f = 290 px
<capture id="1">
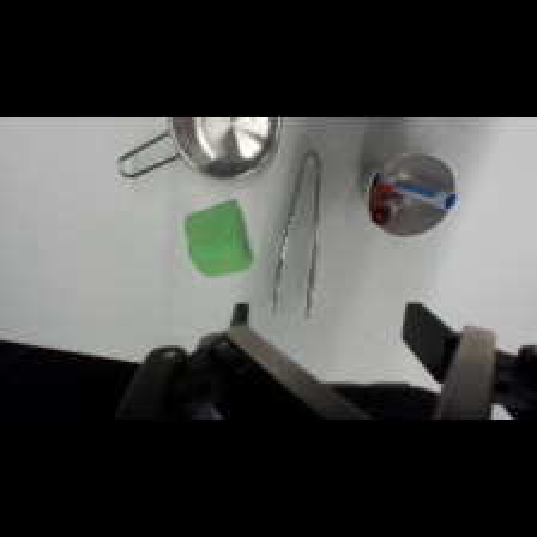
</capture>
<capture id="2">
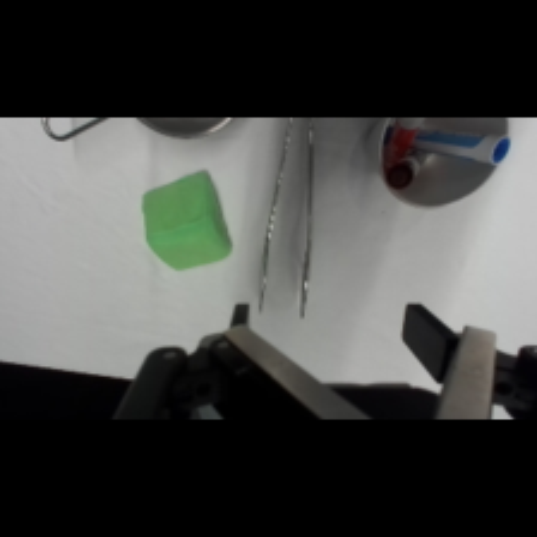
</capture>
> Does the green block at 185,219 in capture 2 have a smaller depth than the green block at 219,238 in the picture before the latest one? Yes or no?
Yes
